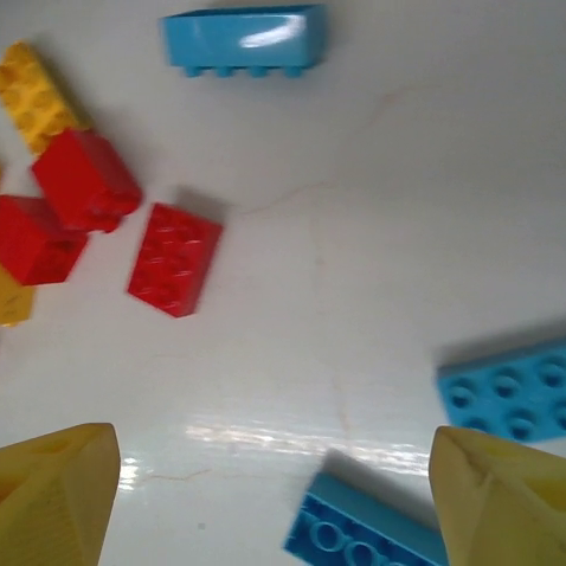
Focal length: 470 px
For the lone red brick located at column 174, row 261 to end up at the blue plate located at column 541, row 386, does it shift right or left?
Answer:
right
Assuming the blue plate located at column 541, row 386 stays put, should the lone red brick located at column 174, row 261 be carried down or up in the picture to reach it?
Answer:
down
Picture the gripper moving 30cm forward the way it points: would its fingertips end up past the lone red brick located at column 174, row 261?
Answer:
yes
